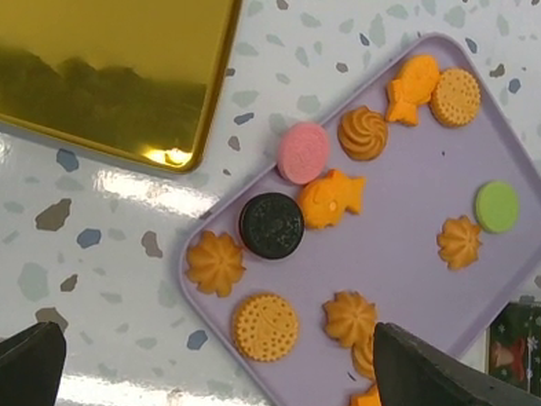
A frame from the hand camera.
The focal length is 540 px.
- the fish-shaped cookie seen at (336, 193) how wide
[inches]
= 1.2
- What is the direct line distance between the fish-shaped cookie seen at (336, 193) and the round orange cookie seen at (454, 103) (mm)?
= 137
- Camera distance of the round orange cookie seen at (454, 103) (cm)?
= 43.3
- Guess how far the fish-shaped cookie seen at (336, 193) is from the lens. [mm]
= 388
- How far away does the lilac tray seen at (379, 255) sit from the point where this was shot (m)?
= 0.417
